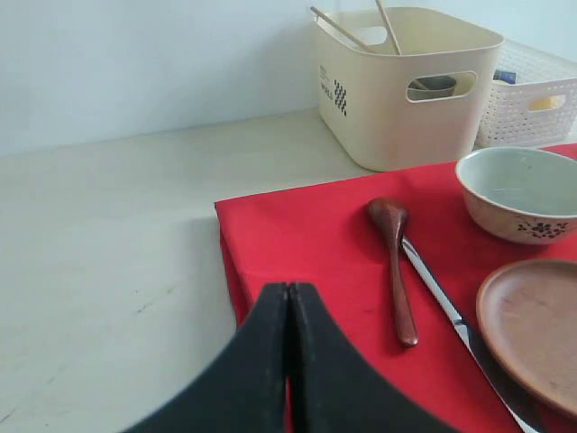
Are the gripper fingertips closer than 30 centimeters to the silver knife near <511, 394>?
Yes
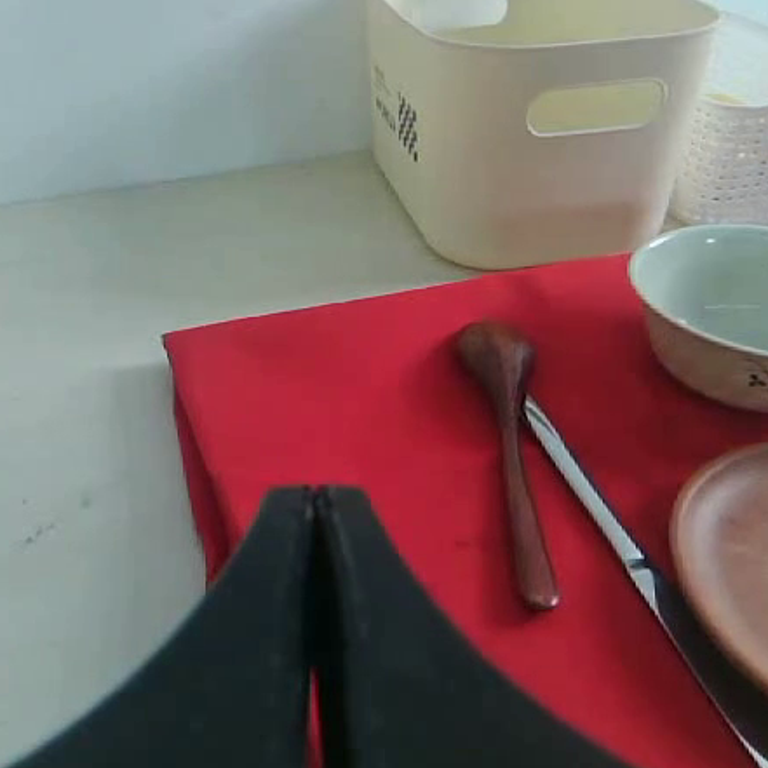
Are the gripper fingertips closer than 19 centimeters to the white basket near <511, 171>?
No
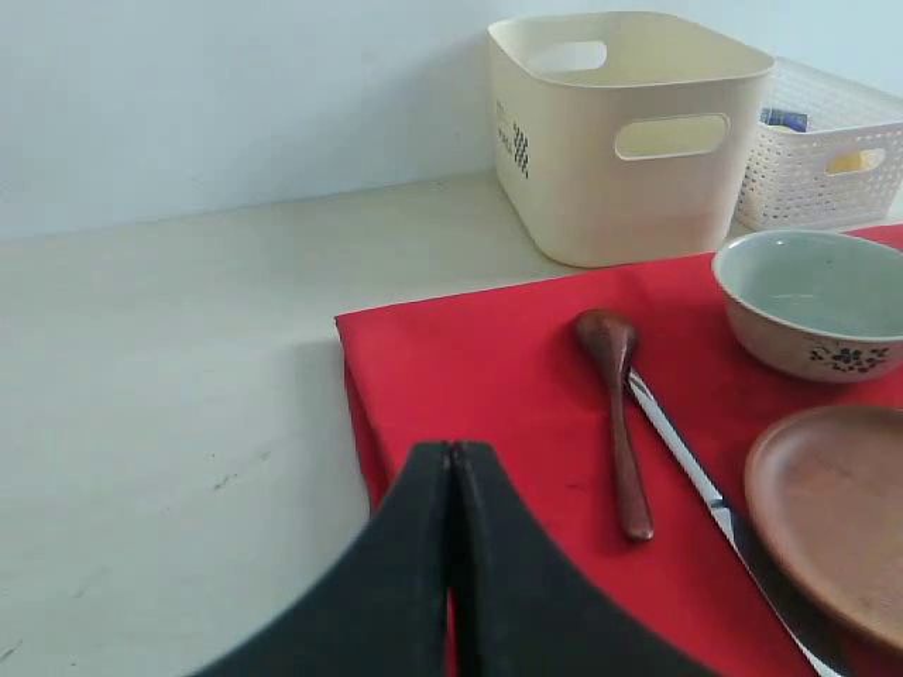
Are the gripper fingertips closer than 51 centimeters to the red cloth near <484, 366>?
Yes
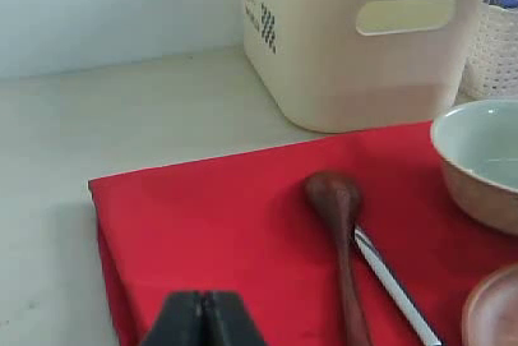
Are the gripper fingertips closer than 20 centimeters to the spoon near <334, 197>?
No
